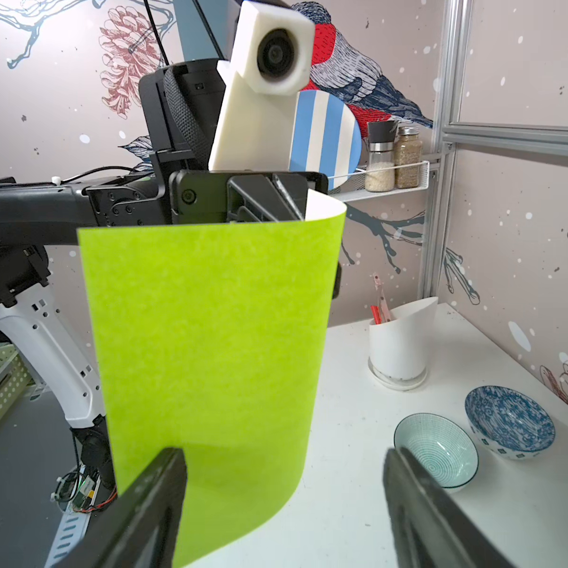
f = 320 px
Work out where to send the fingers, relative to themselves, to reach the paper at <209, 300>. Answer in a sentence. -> To bring the fingertips to the paper at <209, 300>, the gripper must move 1 inch to the left, 2 inches up and 0 inches forward.
